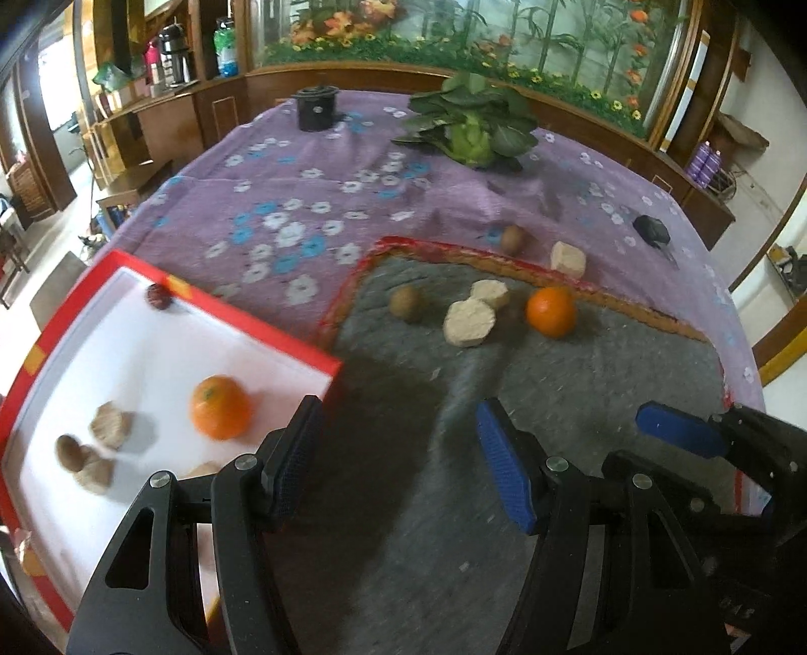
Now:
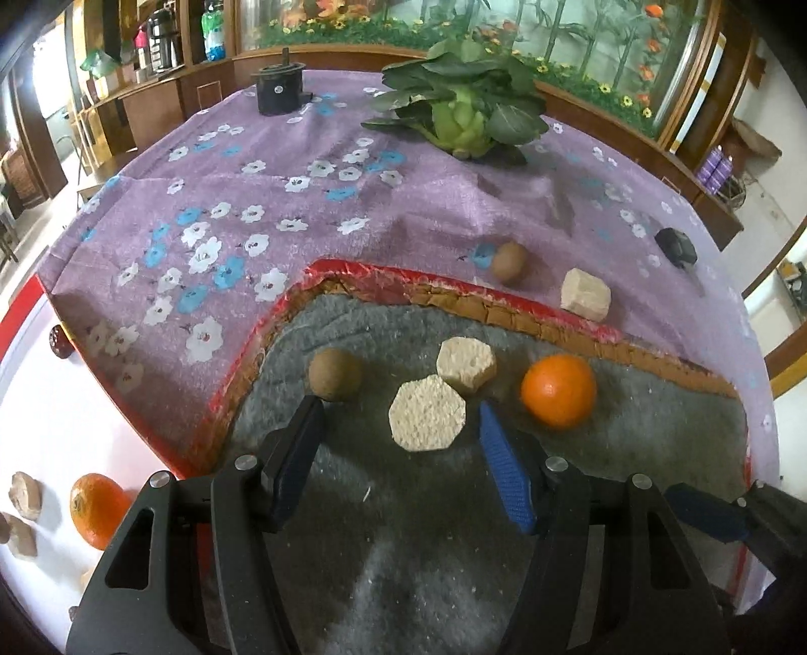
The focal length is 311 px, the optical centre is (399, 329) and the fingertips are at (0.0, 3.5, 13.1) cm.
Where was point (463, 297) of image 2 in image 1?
[484, 259]
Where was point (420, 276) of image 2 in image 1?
[454, 246]
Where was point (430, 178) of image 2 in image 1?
[452, 183]
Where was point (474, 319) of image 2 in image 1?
[492, 272]
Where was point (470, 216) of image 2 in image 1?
[484, 209]
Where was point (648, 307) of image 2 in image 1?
[623, 272]
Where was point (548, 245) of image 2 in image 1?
[540, 227]
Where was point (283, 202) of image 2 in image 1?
[344, 199]
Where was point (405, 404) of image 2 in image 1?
[456, 314]
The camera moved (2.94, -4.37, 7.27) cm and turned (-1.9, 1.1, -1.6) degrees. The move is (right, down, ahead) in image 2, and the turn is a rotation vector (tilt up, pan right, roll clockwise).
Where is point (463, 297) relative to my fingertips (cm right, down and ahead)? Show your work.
Same point in image 1: (484, 259)
Lens distortion: too large to triangulate
Depth by eye ≈ 15.9 cm
Right of the camera = (x - centre x) * depth / focal length = (463 - 399) * 15.9 / 311 = 3.3 cm
Down from the camera = (y - centre y) * depth / focal length = (297 - 329) * 15.9 / 311 = -1.6 cm
From the fingertips = (right, down, depth) - fingertips = (3.3, -1.6, 15.9) - (0.0, 3.5, 13.1) = (3.3, -5.1, 2.8) cm
Would closing now pinch that exact spot? no
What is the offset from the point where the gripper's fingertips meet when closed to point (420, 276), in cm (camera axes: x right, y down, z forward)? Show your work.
Same point in image 1: (454, 246)
Lens distortion: too large to triangulate
Depth by eye ≈ 16.3 cm
Right of the camera = (x - centre x) * depth / focal length = (420 - 399) * 16.3 / 311 = 1.1 cm
Down from the camera = (y - centre y) * depth / focal length = (276 - 329) * 16.3 / 311 = -2.8 cm
From the fingertips = (right, down, depth) - fingertips = (1.1, -2.8, 16.3) - (0.0, 3.5, 13.1) = (1.1, -6.3, 3.2) cm
Would closing now pinch that exact spot? no
